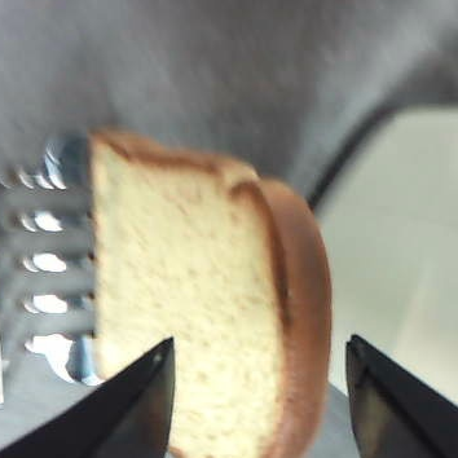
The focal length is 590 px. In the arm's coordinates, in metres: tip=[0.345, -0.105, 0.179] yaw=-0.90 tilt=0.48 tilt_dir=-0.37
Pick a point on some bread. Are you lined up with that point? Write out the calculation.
Bread: at (210, 249)
Where the gripper would land: (186, 303)
Error right in the image ≈ 0.004 m
Error up in the image ≈ 0.019 m
Image right, in the arm's axes = (cos(yaw), sin(yaw)) = (cos(-0.90), sin(-0.90)) = (0.622, -0.783)
Image up, in the arm's axes = (-sin(yaw), cos(yaw)) = (0.783, 0.622)
Move = error right × image right + error up × image up = 0.004 × (0.622, -0.783) + 0.019 × (0.783, 0.622) = (0.017, 0.009) m
Goal = tip + move = (0.345, -0.105) + (0.017, 0.009) = (0.362, -0.096) m
Distance to move = √(0.017² + 0.009²) = 0.019 m
Lined up (within 0.02 m)? 0.019 < 0.02, so yes
